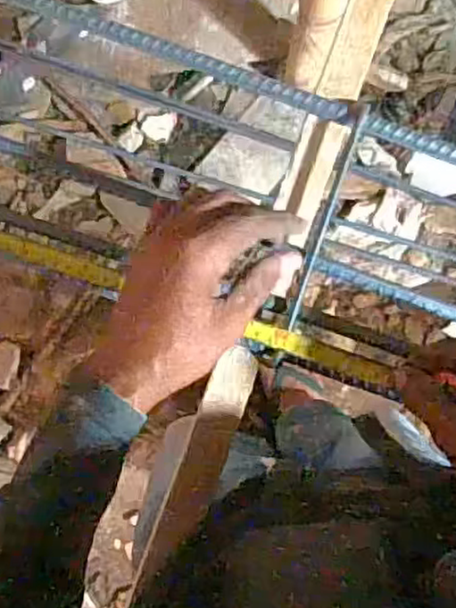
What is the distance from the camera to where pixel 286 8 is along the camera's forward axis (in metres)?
1.307

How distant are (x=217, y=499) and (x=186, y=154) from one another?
3.364ft

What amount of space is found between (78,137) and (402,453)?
3.772 ft

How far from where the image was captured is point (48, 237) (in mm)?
1427

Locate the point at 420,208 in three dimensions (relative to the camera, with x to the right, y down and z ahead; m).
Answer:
(0.377, -0.191, 1.349)

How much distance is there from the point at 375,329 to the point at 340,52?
21.6cm

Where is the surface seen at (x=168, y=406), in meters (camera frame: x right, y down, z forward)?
(-0.046, 0.076, 0.515)

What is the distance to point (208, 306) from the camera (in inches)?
15.73

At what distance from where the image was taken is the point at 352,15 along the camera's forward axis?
0.525m

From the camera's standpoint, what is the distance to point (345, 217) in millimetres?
1357

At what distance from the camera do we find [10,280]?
1.413 m

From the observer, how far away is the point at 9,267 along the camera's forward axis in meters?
1.412

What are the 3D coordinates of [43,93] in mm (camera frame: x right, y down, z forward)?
(-401, -460, 1439)

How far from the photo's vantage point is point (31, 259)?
1.415 metres

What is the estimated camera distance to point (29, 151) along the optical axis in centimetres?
142.9
